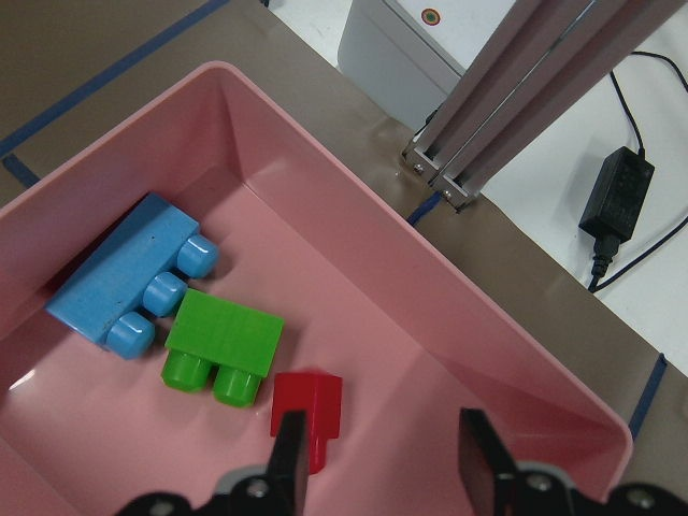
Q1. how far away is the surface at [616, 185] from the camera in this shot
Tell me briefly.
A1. The depth is 21.0 in.

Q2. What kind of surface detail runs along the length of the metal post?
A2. Long straight grooves

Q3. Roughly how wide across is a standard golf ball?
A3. About 43 mm

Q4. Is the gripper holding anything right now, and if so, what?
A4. No, it's holding nothing

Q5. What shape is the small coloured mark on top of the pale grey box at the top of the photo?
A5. Round

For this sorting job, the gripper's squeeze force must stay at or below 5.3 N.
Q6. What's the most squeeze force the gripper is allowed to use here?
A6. 5.3 N

